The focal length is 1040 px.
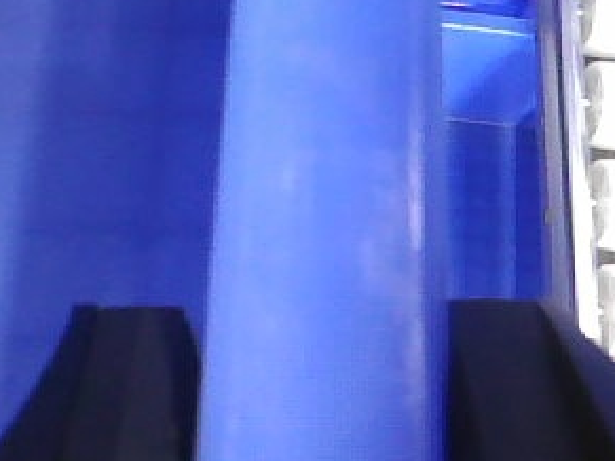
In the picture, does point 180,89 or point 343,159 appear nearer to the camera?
point 343,159

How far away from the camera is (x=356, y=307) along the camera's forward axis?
0.101m

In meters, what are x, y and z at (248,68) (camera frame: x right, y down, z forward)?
(-0.006, -0.018, 0.113)

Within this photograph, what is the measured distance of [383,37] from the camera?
113mm

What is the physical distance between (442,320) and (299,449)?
1.9 centimetres

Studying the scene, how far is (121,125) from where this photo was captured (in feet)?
0.955

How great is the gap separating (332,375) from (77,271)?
19.1 cm

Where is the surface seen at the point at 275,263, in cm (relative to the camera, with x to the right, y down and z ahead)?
(-0.3, 0.3, 10.3)

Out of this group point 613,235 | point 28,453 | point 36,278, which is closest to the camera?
point 28,453

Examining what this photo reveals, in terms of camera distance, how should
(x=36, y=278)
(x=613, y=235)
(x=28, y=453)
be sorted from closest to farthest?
1. (x=28, y=453)
2. (x=36, y=278)
3. (x=613, y=235)

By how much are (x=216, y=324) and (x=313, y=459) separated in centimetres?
1.5

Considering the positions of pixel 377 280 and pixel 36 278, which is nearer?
pixel 377 280

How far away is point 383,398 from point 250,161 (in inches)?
1.08

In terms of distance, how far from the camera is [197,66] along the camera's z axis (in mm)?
315

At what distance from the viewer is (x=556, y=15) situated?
1.219ft

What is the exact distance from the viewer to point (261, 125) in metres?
0.110

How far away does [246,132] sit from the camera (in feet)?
0.361

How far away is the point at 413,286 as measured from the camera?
0.336ft

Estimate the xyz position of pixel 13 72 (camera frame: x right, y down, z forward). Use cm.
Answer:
(-8.3, -4.4, 29.2)

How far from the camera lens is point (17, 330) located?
0.276 metres

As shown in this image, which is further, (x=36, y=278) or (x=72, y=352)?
(x=36, y=278)

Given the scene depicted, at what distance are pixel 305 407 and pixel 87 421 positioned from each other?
1.9 cm

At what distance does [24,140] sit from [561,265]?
0.179m
